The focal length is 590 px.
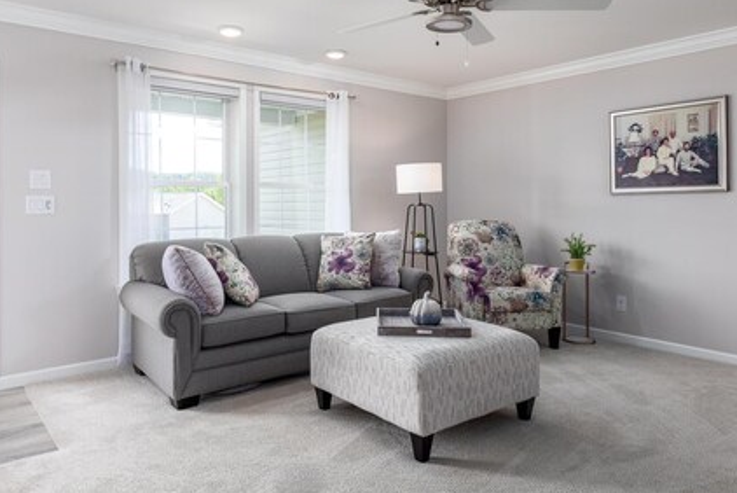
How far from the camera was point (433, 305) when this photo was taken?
10.3 feet

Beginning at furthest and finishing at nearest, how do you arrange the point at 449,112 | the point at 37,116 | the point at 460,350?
the point at 449,112, the point at 37,116, the point at 460,350

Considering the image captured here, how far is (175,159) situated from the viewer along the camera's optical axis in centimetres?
443

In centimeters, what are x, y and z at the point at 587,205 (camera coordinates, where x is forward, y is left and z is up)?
(518, -188, 35)

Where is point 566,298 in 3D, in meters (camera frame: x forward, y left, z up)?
(5.37, -1.77, -0.47)

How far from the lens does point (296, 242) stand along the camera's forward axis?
15.5 feet

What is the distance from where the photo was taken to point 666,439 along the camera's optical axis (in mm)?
2901

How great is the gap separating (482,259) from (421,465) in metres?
2.68

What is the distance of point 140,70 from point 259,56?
100 cm

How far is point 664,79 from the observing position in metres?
4.67

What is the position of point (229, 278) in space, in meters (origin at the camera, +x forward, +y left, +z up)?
(3.82, 0.91, -0.21)

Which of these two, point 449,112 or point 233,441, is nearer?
point 233,441

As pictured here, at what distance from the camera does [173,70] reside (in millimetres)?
4315

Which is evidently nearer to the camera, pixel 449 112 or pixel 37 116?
pixel 37 116

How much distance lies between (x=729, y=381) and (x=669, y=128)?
1.92 metres

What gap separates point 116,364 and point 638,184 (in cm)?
420

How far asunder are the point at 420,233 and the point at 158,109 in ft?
9.02

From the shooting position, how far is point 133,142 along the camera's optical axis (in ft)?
13.4

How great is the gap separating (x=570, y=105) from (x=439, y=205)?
5.27 feet

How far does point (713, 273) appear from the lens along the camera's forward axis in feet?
14.6

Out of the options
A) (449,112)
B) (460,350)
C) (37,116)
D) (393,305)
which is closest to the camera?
(460,350)

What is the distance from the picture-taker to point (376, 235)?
483cm

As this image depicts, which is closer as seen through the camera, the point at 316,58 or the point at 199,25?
the point at 199,25
